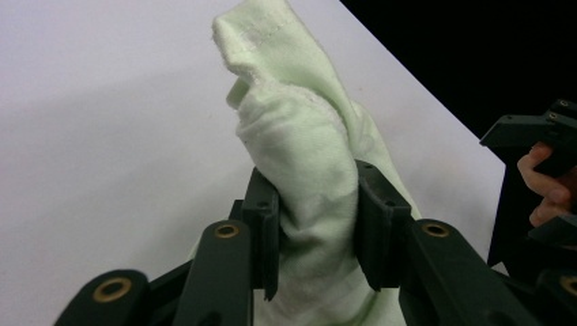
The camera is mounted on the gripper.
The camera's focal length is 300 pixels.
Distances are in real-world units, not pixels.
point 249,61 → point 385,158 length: 71mm.
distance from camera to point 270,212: 78mm.
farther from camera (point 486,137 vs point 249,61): Point 486,137.
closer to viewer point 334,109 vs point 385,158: Point 334,109.
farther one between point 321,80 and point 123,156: Point 123,156.
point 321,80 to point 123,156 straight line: 141mm.
